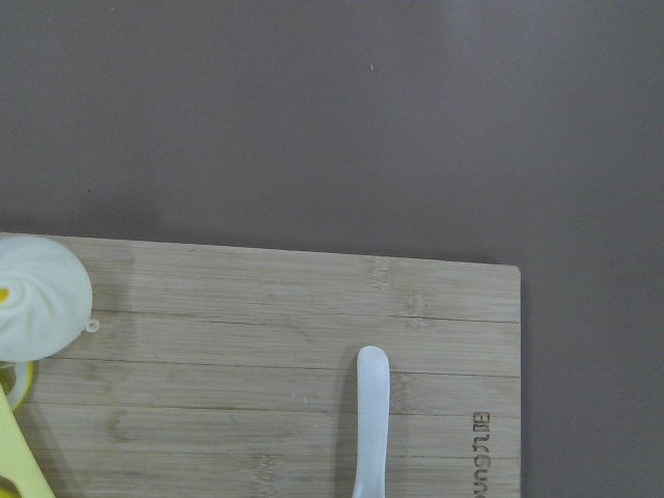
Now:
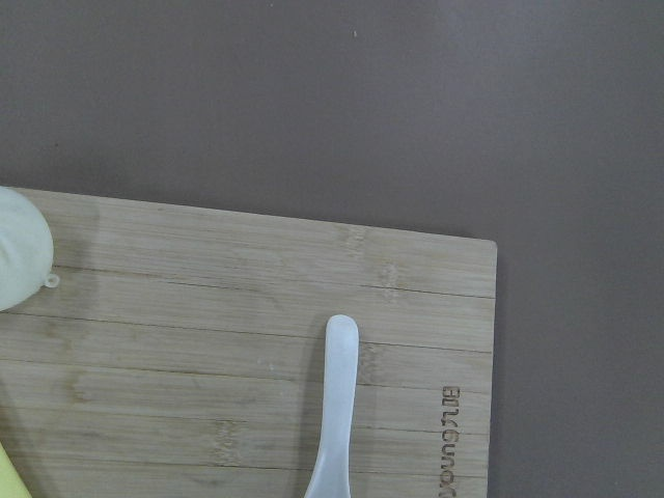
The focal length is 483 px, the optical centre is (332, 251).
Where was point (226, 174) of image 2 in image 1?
[253, 212]
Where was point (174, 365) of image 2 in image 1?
[212, 402]
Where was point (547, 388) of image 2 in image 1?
[575, 409]
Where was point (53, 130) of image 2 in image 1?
[85, 176]
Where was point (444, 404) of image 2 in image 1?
[475, 429]
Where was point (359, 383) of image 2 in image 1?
[391, 412]
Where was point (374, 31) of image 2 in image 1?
[390, 65]
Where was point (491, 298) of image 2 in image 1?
[516, 323]
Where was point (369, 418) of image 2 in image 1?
[402, 447]
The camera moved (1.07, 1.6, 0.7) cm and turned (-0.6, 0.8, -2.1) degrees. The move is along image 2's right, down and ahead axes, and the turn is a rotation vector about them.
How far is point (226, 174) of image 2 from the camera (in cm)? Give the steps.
Match in image 1: (253, 212)
Lens distortion: small
Without the rotation = (253, 212) rotated by (0.6, -0.8, 2.1) degrees = (248, 204)
Parallax in y = 204 - 174 = 30 px
Pixels from centre = 204 - 251 = -47 px
Depth = (focal length * move down - pixels from centre * move ahead) / parallax = (483 * 1.6 - (-47) * 0.7) / 30 = (772.8 - (-32.9)) / 30 = 805.7 / 30 = 26.9 cm
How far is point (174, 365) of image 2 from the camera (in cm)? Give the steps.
Match in image 1: (212, 402)
Lens distortion: small
Without the rotation = (212, 402) rotated by (0.6, -0.8, 2.1) degrees = (200, 392)
Parallax in y = 392 - 365 = 27 px
Pixels from centre = 392 - 251 = 141 px
Depth = (focal length * move down - pixels from centre * move ahead) / parallax = (483 * 1.6 - 141 * 0.7) / 27 = (772.8 - 98.7) / 27 = 674.1 / 27 = 25.0 cm
